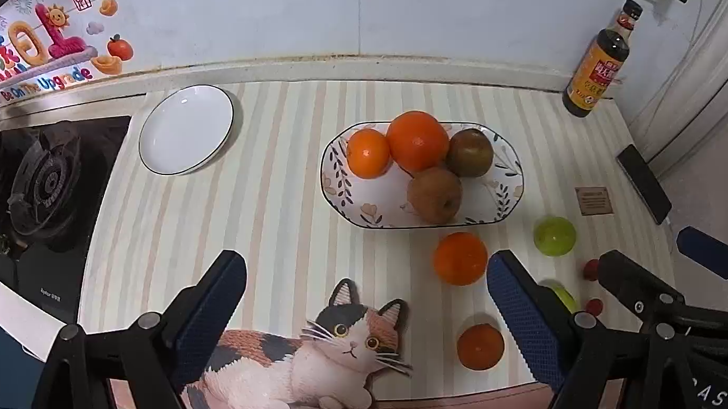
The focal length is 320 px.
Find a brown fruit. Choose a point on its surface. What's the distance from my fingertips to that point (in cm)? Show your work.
Where the fingertips would meet: at (364, 245), depth ≈ 13.1 cm
Brown fruit: at (434, 192), depth ≈ 35.2 cm
Ahead = object depth − fingertip depth = 35.2 − 13.1 = 22.1 cm
Right of the fingertips ≈ 7.6 cm
Down from the fingertips ≈ -0.1 cm
Distance = √(ahead² + right² + down²) = √(22.1² + 7.6² + (-0.1)²) = 23.4 cm
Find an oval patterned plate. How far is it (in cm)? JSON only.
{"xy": [369, 203], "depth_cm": 41.3}
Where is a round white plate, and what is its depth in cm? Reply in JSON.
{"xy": [183, 133], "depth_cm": 46.8}
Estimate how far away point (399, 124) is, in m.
0.400
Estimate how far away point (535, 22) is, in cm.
42.4
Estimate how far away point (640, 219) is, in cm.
40.1
